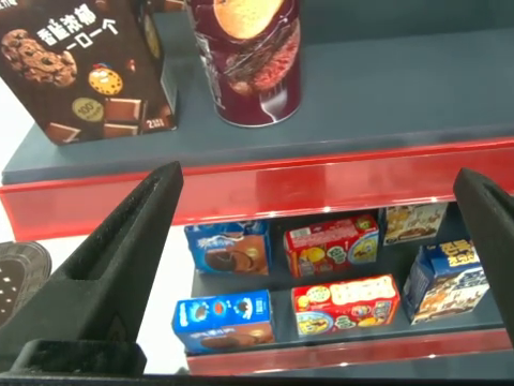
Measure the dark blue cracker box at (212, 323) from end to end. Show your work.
True span ≈ 13.4 cm
Edge pixels: (174, 328), (269, 317)
Span in pixels = √((269 − 174)² + (328 − 317)²) = 96 px
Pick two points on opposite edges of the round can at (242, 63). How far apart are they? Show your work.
True span ≈ 6.2 cm
Edge pixels: (202, 63), (299, 63)
Span in pixels = 299 − 202 = 97 px
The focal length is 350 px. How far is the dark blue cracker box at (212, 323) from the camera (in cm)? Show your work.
Distance = focal length × true span ÷ span in pixels = 350 × 13.4 ÷ 96 = 48.9 cm
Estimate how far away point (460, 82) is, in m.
0.271
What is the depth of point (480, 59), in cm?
29.1
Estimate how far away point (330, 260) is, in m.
0.614
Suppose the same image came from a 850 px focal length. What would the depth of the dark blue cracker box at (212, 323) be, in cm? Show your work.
Distance = focal length × true span ÷ span in pixels = 850 × 13.4 ÷ 96 = 118.6 cm
